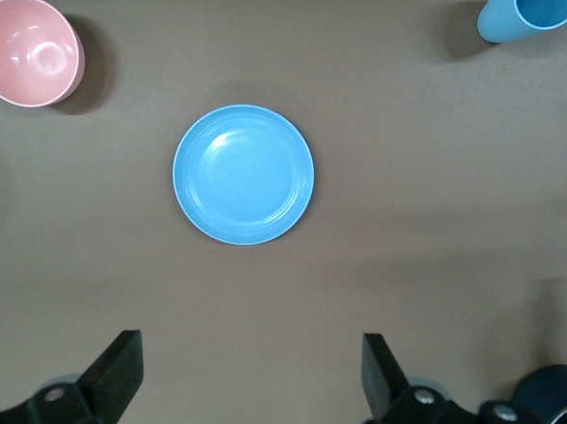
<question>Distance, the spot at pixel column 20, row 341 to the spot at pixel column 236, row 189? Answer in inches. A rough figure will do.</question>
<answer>Roughly 17 in</answer>
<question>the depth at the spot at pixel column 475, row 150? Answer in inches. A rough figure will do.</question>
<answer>Roughly 22 in</answer>
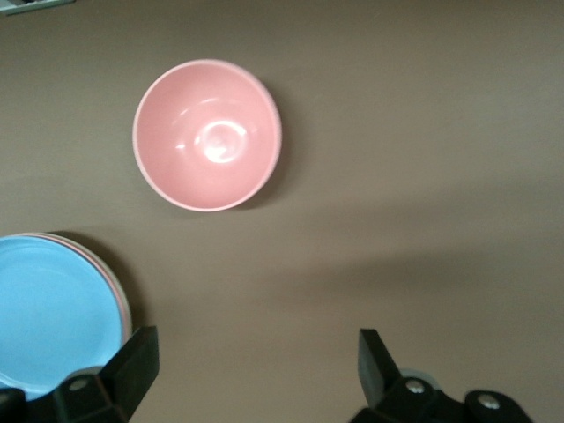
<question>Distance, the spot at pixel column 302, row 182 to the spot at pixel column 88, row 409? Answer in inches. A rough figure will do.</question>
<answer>Roughly 12 in</answer>
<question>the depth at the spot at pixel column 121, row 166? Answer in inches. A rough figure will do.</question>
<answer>Roughly 15 in</answer>
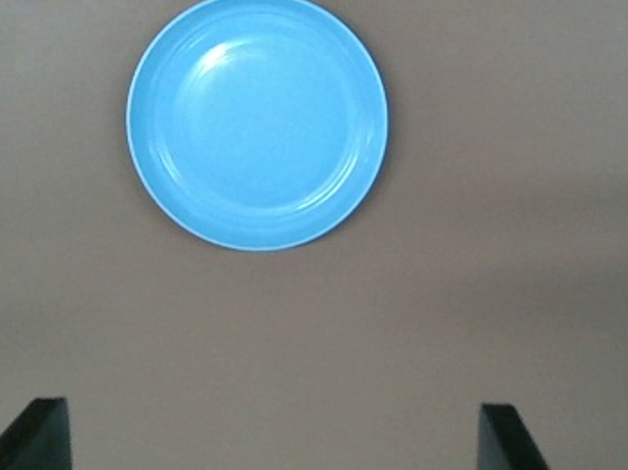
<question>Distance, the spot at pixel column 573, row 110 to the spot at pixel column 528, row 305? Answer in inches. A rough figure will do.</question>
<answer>Roughly 6 in</answer>
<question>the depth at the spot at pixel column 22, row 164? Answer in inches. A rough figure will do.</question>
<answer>Roughly 22 in</answer>
